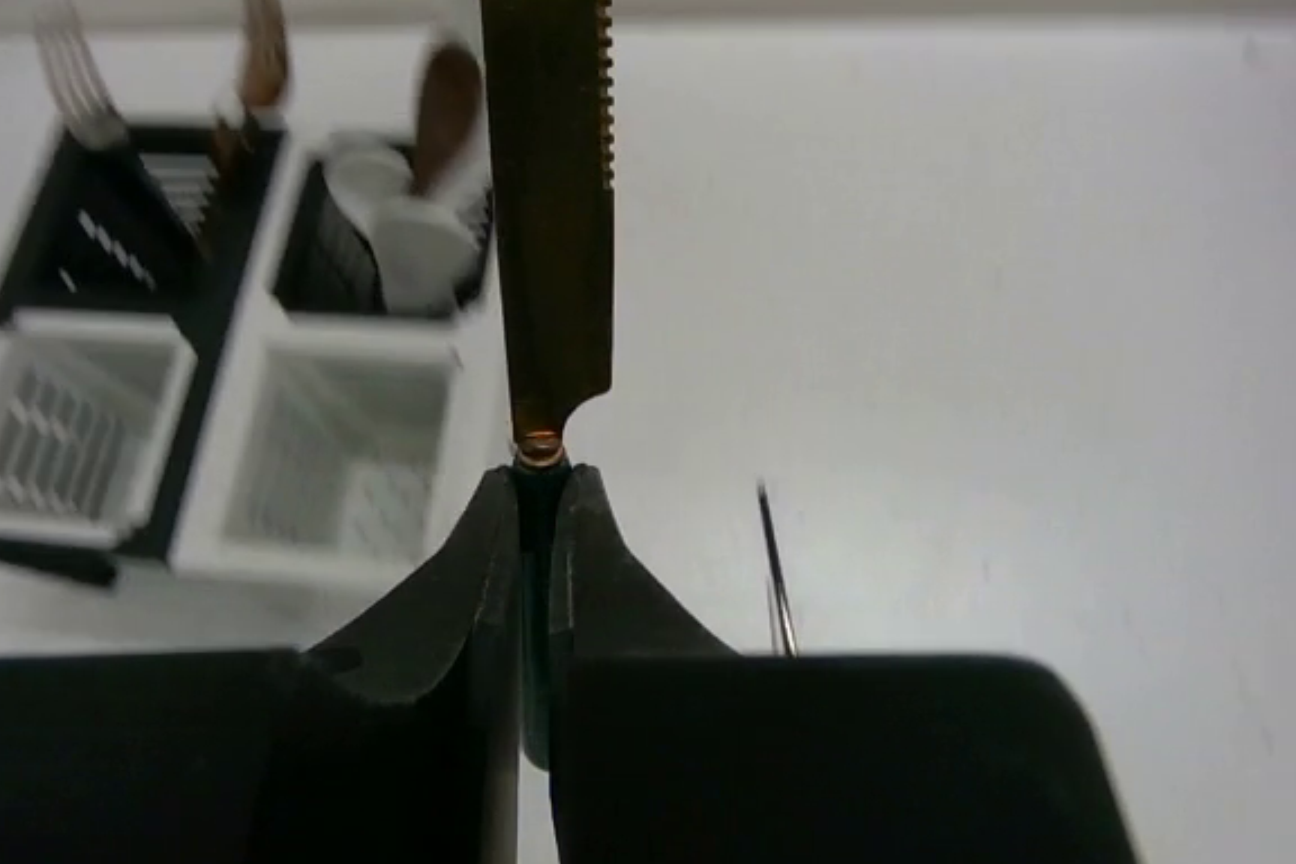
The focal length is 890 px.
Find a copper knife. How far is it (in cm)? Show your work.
Position in the image: (543, 122)
Edges: (491, 146), (613, 142)
Span in the image = √((613 - 491)² + (146 - 142)²) = 122 px
True span ≈ 1.4 cm
Distance from the camera = focal length · true span / span in the image = 890 · 1.4 / 122 = 10.2 cm
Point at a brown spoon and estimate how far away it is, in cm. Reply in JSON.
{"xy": [446, 106], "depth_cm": 33.4}
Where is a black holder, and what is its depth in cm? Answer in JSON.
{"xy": [129, 257], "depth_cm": 41.9}
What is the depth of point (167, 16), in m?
0.57
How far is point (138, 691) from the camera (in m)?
0.03
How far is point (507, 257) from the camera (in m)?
0.11
